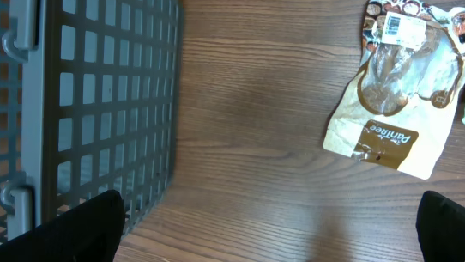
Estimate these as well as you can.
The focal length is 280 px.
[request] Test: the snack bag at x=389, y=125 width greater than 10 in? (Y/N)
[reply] N
